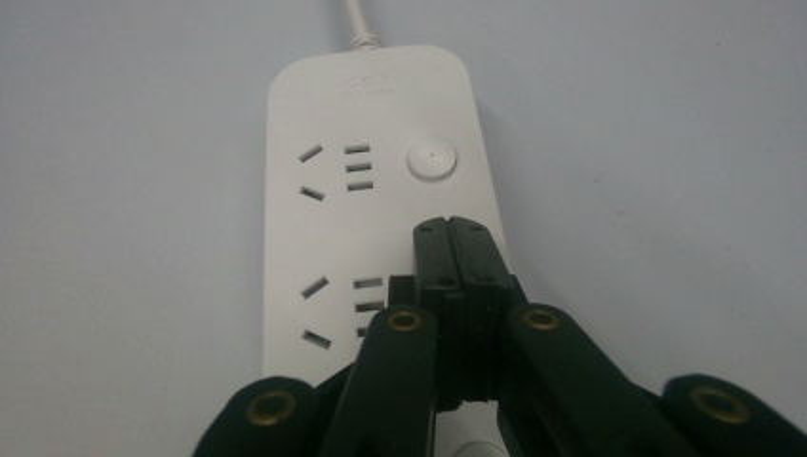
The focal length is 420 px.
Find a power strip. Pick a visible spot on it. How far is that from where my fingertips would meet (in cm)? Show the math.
Where the fingertips would meet: at (435, 252), depth ≈ 11.2 cm
Power strip: at (377, 158), depth ≈ 12.3 cm
Ahead = object depth − fingertip depth = 12.3 − 11.2 = 1.1 cm
Right of the fingertips ≈ -1.6 cm
Down from the fingertips ≈ -2.7 cm
Total distance = √(ahead² + right² + down²) = √(1.1² + (-1.6)² + (-2.7)²) = 3.3 cm
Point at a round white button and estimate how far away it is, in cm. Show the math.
Pixel: (433, 155)
Edge pixels: (408, 158), (455, 158)
Span in pixels = 455 − 408 = 47 px
True span ≈ 1.4 cm
Distance = focal length × true span ÷ span in pixels = 420 × 1.4 ÷ 47 = 12.5 cm
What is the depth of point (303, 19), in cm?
18.7
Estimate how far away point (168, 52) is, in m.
0.182
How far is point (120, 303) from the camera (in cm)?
14.1
